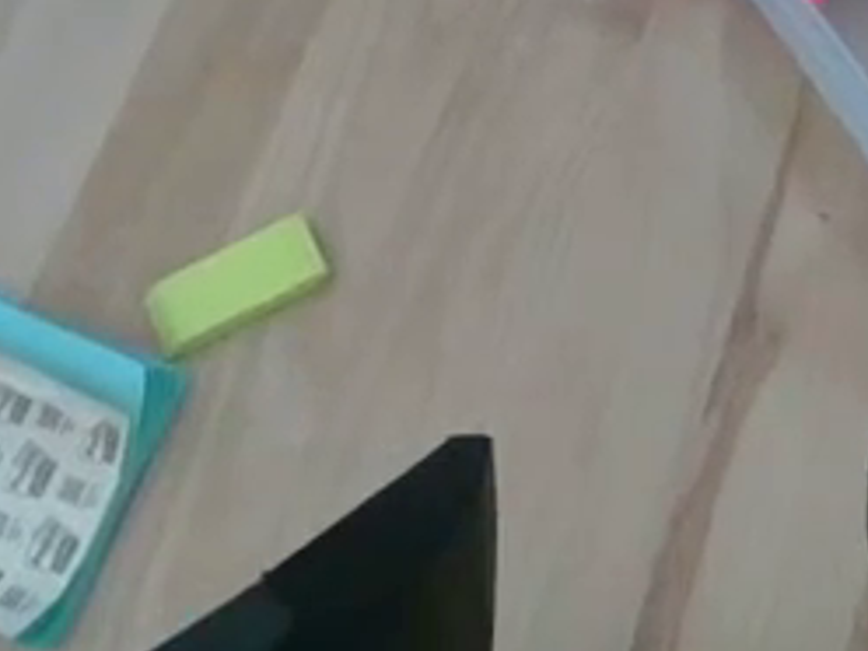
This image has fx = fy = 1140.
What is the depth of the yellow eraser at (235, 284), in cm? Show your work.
Physical span ~ 4.9 cm
Edge pixels: (154, 327), (319, 242)
Span in pixels = sqrt((319 - 154)**2 + (327 - 242)**2) = 186 px
Distance from the camera = focal length * physical span / span in pixels = 1140 * 4.9 / 186 = 30.0 cm
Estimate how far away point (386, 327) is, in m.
0.297
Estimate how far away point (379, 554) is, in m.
0.079
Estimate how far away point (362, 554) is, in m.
0.079
